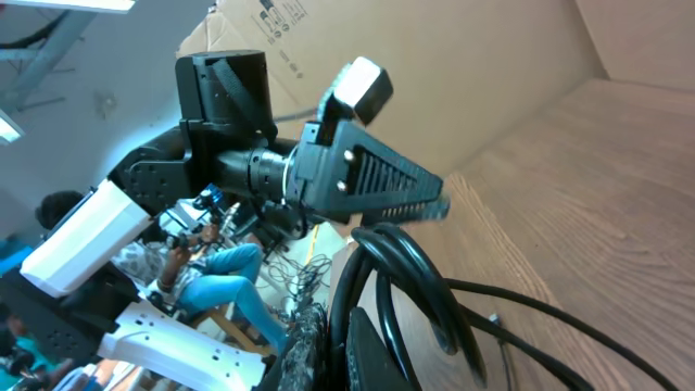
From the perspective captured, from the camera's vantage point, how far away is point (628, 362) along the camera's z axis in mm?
362

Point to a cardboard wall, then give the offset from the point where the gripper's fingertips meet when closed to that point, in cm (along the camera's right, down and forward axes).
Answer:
(456, 65), offset (27.0, -34.2, 75.2)

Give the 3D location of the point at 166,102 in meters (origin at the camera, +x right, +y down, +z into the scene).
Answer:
(-1.763, -0.897, 3.472)

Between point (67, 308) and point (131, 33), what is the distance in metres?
3.65

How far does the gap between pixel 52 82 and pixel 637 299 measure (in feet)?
14.79

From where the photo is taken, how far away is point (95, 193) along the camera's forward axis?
0.33 meters

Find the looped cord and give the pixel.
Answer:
(413, 273)

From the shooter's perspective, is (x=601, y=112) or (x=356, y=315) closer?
(x=356, y=315)

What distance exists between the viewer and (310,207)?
0.24 m

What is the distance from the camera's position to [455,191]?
0.85m

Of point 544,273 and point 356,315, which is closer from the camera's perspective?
point 356,315

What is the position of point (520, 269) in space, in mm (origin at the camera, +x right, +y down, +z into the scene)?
(272, 118, 542)

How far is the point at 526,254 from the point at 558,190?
149mm

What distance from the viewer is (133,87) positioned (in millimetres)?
3416

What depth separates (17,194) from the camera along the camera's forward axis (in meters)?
3.83

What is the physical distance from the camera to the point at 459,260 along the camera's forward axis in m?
0.65

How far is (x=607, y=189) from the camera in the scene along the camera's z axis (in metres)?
0.55

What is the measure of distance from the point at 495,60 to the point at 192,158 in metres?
0.79

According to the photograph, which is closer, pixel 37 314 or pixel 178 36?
pixel 37 314
